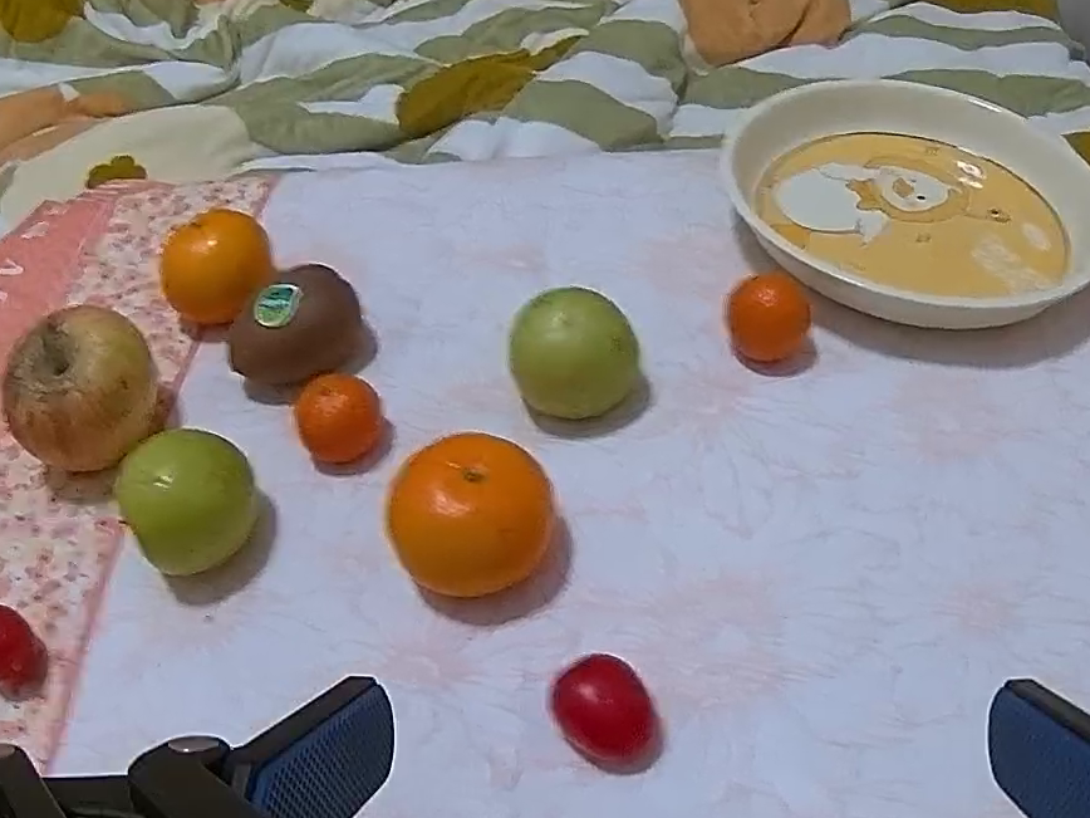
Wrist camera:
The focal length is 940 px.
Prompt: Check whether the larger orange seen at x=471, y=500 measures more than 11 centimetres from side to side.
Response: No.

